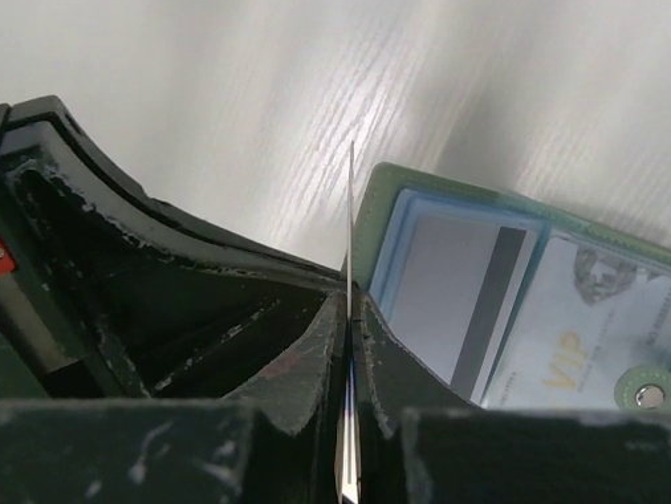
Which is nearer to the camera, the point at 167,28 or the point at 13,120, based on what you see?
the point at 13,120

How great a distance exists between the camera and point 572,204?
8.18 inches

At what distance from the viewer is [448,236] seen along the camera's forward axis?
0.198 meters

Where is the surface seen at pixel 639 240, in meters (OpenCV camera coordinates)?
(0.120, -0.004, 0.197)

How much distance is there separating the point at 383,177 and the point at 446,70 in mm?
74

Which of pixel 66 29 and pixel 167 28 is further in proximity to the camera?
pixel 66 29

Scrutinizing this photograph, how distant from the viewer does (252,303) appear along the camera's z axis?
0.167 metres

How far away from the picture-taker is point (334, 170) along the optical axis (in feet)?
0.848

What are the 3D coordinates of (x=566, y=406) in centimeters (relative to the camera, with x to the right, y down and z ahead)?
(9.9, 6.6, 21.8)

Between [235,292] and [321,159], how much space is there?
0.118 metres

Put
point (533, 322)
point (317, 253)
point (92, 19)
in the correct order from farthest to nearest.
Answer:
point (92, 19) > point (317, 253) > point (533, 322)

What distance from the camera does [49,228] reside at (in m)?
0.120

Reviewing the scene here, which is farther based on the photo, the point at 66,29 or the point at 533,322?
the point at 66,29

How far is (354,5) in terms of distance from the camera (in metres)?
0.241

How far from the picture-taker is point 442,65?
22.5 centimetres

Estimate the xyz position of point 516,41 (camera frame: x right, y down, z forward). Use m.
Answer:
(0.075, -0.088, 0.208)

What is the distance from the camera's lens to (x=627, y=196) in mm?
197

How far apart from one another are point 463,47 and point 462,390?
15.1cm

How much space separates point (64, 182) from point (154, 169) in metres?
0.211

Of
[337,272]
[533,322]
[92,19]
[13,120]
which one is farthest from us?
[92,19]

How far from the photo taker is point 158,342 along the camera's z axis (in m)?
0.156

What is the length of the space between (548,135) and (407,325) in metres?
0.097

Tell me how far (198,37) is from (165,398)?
0.688 ft
